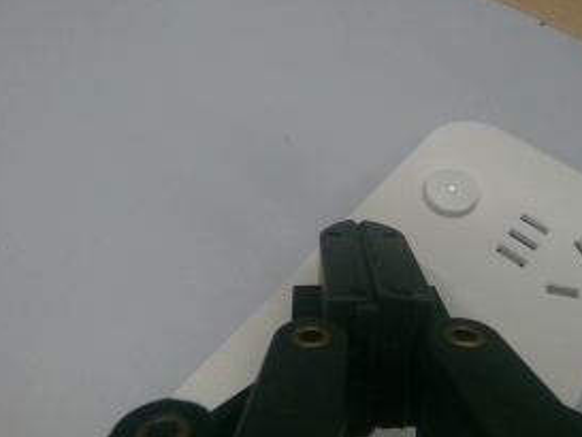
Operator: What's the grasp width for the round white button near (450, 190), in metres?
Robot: I'd estimate 0.014 m.
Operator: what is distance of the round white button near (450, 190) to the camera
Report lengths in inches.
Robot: About 4.9 in from the camera.
